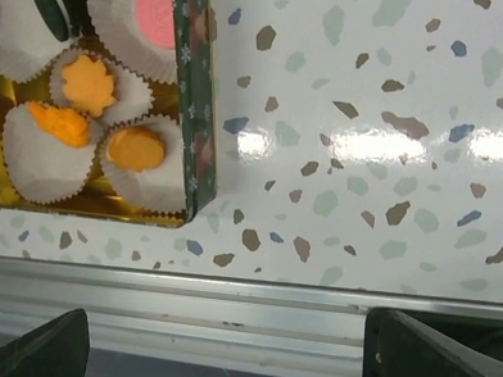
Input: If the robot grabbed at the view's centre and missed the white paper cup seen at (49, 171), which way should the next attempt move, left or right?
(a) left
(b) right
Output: a
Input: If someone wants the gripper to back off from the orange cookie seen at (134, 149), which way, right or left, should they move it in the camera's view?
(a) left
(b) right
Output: b
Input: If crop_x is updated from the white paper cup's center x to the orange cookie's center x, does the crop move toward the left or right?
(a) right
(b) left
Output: a
